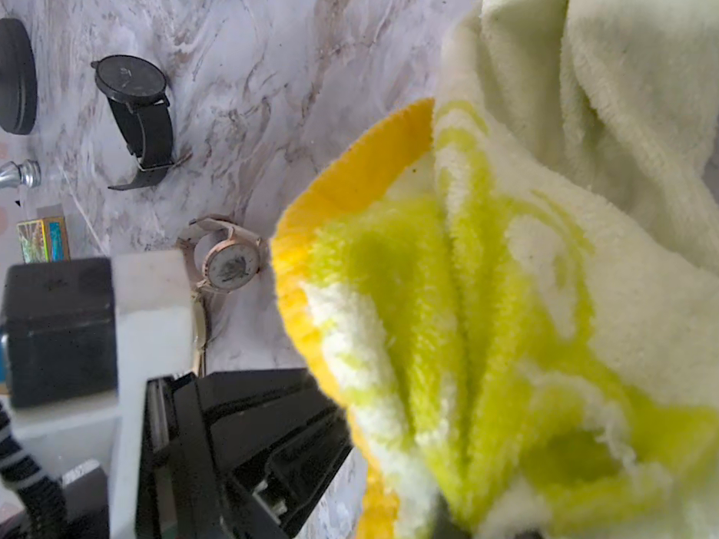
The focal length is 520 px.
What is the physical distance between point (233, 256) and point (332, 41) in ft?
0.435

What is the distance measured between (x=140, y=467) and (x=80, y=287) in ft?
0.264

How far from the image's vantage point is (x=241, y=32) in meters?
0.320

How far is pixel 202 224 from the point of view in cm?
36.7

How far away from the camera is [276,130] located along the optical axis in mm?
309

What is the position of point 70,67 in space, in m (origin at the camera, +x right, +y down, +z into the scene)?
(-0.256, -0.178, 0.538)

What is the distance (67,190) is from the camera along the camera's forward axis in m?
0.594

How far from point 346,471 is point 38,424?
170 mm

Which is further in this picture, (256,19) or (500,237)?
(256,19)

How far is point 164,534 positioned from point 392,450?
0.475 ft

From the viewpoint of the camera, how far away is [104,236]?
536 millimetres

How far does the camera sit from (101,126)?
50.1 centimetres

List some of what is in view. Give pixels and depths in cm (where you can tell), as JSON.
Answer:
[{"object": "stand", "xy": [11, 74], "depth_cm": 61.3}, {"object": "small box", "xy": [41, 236]}]

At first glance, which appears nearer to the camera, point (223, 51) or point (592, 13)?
point (592, 13)

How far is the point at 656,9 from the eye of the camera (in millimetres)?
105

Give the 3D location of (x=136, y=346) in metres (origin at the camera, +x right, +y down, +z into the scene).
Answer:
(-0.061, 0.019, 0.173)

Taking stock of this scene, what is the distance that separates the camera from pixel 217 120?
1.165ft

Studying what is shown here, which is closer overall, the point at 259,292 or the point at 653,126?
the point at 653,126
